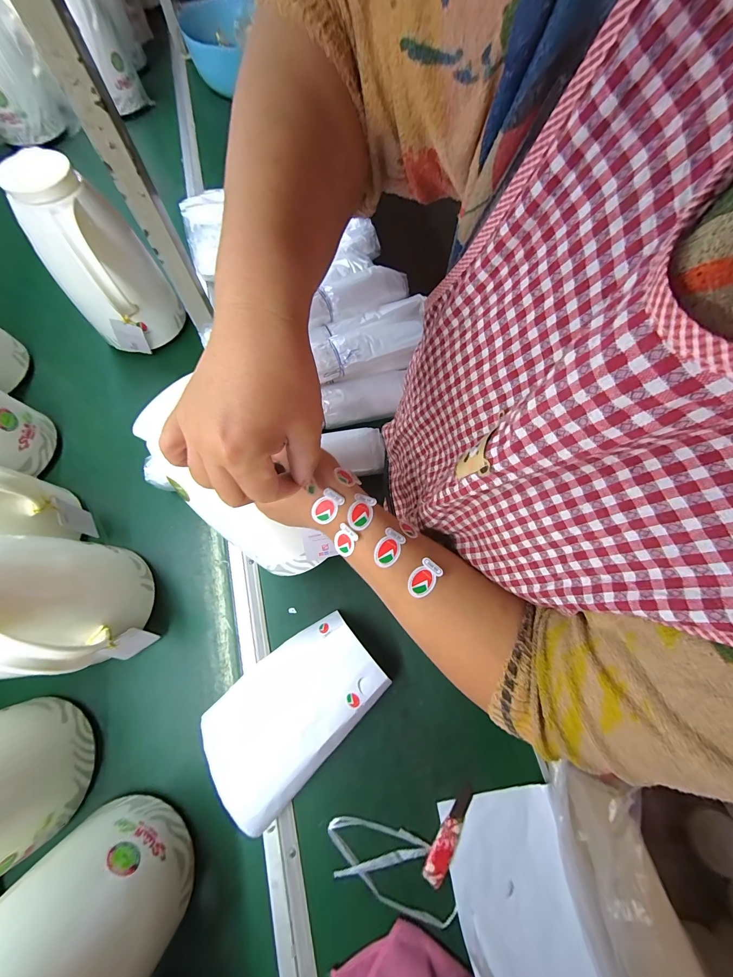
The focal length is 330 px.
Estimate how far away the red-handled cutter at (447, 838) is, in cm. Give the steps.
Opposite edges: (467, 789), (434, 888)
Real size parallel to the image plane ~ 13.0 cm
Size in pixels = sqrt((467 - 434)**2 + (888 - 789)**2) = 104 px
Depth = focal length * real size / size in pixels = 330 * 13.0 / 104 = 41.2 cm
